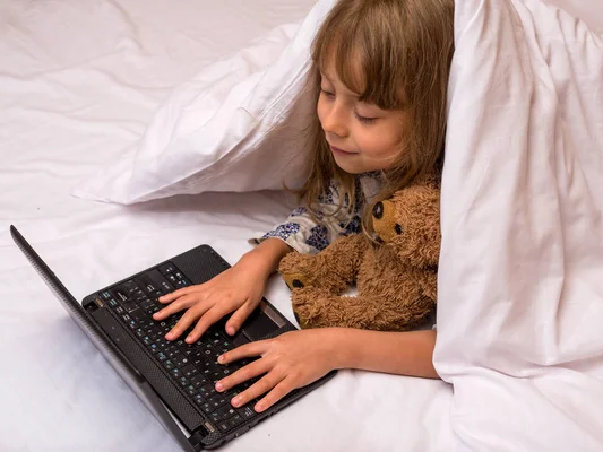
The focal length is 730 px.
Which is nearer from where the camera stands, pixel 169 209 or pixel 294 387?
pixel 294 387

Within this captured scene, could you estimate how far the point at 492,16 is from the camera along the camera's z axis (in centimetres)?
85

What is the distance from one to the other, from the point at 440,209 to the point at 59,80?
0.90 m

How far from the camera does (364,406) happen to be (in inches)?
35.2

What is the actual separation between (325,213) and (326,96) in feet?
0.80

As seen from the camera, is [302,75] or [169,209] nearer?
[302,75]

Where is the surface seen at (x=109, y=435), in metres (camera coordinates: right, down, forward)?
(-0.22, 0.24, 0.85)

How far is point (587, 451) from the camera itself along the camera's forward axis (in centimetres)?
76

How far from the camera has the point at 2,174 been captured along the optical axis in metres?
1.22

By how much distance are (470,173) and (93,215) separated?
0.62 meters

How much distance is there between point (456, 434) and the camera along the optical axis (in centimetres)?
84

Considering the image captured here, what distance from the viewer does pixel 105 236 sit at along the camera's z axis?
113 centimetres

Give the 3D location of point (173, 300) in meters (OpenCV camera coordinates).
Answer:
(-0.18, 0.10, 1.01)

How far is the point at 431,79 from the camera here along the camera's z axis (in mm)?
868

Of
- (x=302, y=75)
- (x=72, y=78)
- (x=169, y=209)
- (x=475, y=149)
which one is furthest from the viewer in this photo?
(x=72, y=78)

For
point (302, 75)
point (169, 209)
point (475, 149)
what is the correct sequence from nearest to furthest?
point (475, 149) < point (302, 75) < point (169, 209)

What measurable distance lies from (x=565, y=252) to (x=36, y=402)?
2.21 ft

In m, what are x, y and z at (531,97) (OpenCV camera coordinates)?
(0.28, -0.16, 0.88)

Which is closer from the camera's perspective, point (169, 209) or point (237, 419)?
point (237, 419)

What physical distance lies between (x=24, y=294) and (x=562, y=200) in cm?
73

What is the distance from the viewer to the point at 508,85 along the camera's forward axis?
0.85m

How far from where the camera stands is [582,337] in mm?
859

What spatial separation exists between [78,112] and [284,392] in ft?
2.48
